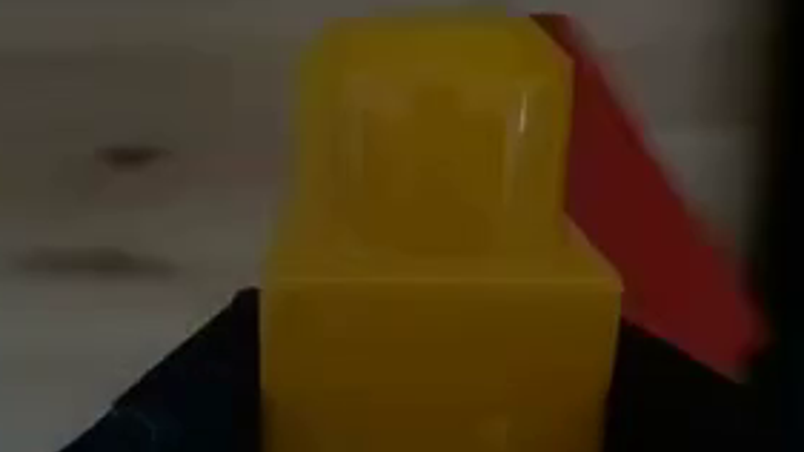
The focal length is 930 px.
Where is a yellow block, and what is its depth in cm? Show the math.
Location: (442, 298)
Endpoints: (261, 333), (613, 333)
Size in the image = 613 - 261 = 352 px
Physical size ≈ 3.1 cm
Depth = focal length · physical size / size in the image = 930 · 3.1 / 352 = 8.2 cm
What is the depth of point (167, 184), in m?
0.16
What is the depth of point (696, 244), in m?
0.17
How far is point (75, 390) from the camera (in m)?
0.16
